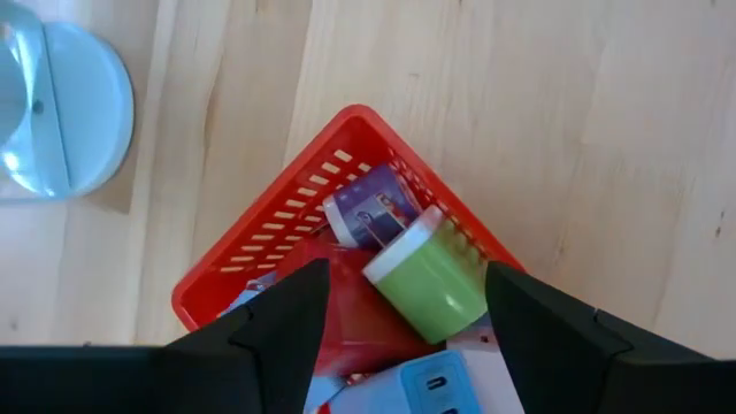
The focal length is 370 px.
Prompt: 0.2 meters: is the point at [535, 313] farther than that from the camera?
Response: no

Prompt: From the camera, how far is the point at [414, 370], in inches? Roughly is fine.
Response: 5 inches

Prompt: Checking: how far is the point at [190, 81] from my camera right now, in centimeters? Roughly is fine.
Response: 21 centimeters

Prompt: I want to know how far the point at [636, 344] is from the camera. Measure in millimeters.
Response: 60 millimeters

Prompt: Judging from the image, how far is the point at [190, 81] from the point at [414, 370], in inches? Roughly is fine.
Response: 8 inches

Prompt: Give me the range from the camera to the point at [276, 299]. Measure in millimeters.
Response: 77 millimeters

